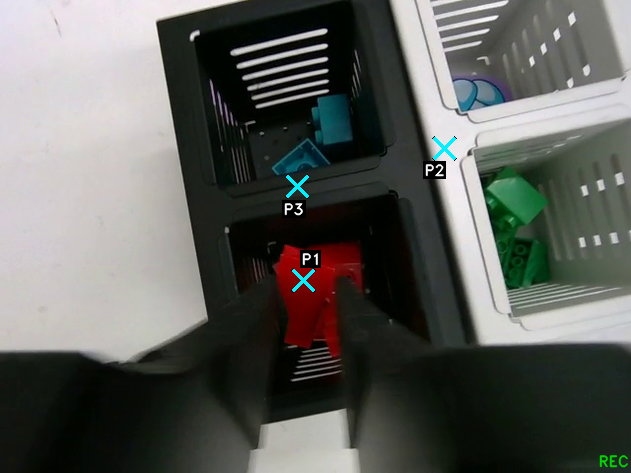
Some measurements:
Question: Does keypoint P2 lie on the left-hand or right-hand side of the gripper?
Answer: right

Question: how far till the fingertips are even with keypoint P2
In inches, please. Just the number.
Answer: 2.2

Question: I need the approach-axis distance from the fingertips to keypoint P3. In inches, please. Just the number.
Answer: 1.7

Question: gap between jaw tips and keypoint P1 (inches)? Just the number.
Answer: 0.2

